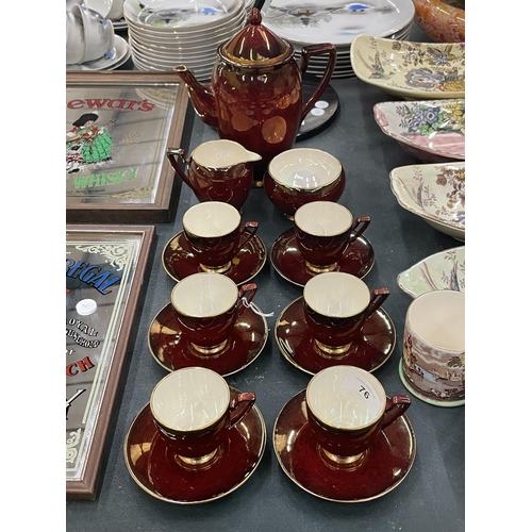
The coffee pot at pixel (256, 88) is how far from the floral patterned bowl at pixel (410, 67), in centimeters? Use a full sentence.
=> In the real scene, the floral patterned bowl at pixel (410, 67) and the coffee pot at pixel (256, 88) are separated by 41 centimeters, point to point.
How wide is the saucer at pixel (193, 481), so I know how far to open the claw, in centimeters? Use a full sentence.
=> The true width of the saucer at pixel (193, 481) is 12 centimeters.
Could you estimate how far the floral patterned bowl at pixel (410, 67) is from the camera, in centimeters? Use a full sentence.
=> Relative to the camera, the floral patterned bowl at pixel (410, 67) sits at a depth of 144 centimeters.
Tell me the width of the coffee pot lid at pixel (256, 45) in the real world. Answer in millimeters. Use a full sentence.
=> The coffee pot lid at pixel (256, 45) is roughly 88 millimeters across.
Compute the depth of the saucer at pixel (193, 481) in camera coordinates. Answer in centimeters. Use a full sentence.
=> Along the camera's viewing axis, the saucer at pixel (193, 481) is 89 centimeters out.
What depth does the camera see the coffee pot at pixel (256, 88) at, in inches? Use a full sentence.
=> The coffee pot at pixel (256, 88) is at a depth of 44 inches.
